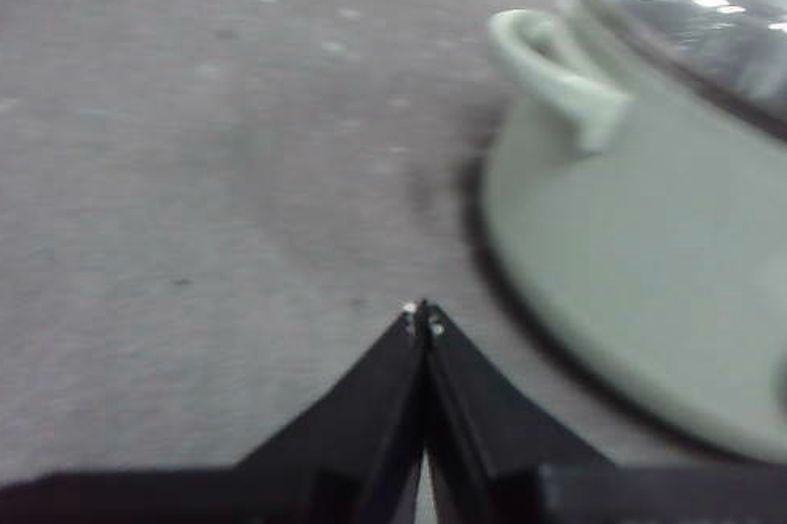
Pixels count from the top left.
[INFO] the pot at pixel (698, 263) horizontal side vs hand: right
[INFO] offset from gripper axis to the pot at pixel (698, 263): right by 94 mm, then down by 41 mm
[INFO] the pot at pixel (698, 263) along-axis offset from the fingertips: 108 mm
